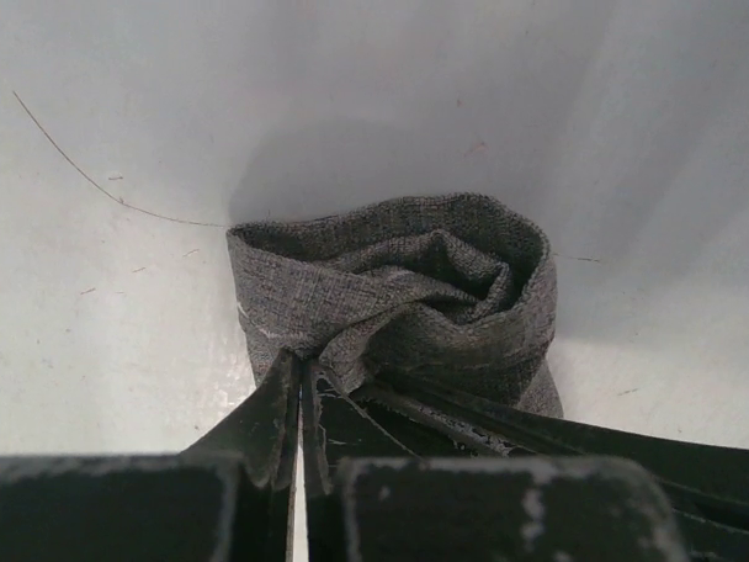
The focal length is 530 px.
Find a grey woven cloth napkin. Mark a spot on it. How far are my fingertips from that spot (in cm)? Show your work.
Where the fingertips would meet: pixel (303, 361), depth ≈ 14.9 cm
Grey woven cloth napkin: pixel (403, 286), depth ≈ 13.2 cm
Forward = object depth - fingertip depth = 13.2 - 14.9 = -1.7 cm
Right of the fingertips ≈ 2.5 cm
Down from the fingertips ≈ -2.1 cm
Total distance = √(forward² + right² + down²) = √((-1.7)² + 2.5² + (-2.1)²) = 3.7 cm
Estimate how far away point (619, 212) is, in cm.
15.2
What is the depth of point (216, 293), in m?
0.16
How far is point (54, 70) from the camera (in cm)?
12.4
